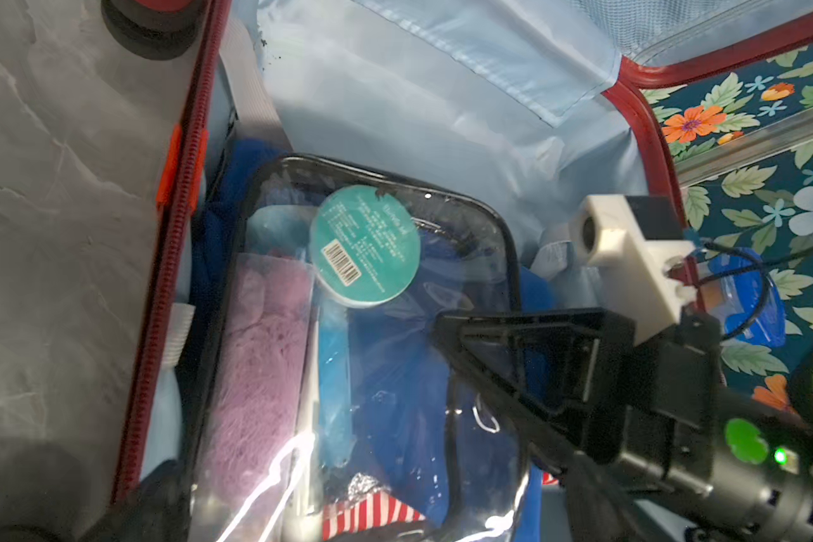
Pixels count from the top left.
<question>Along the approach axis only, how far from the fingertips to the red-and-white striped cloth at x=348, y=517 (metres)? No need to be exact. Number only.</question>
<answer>0.05</answer>
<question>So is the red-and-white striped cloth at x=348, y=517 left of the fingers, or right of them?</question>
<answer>left</answer>
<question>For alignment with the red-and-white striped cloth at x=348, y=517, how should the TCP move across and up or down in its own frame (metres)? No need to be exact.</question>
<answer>left 0.01 and down 0.09</answer>
